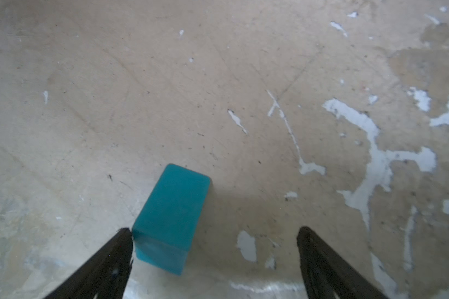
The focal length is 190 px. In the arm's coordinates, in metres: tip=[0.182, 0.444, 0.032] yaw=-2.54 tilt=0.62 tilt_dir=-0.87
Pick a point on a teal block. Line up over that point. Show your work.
Teal block: pixel (170, 215)
Where the gripper would land: (214, 225)
Gap right in the image ≈ -0.021 m
Gap up in the image ≈ 0.012 m
Image right, in the arm's axes = (cos(yaw), sin(yaw)) = (cos(-2.54), sin(-2.54)) = (-0.824, -0.566)
Image up, in the arm's axes = (-sin(yaw), cos(yaw)) = (0.566, -0.824)
Move = gap right × image right + gap up × image up = -0.021 × (-0.824, -0.566) + 0.012 × (0.566, -0.824) = (0.024, 0.002) m
Goal = tip + move = (0.182, 0.444) + (0.024, 0.002) = (0.206, 0.446) m
Distance to move = √(0.024² + 0.002²) = 0.024 m
Already lined up (within 0.02 m)? 0.024 ≥ 0.02, so no
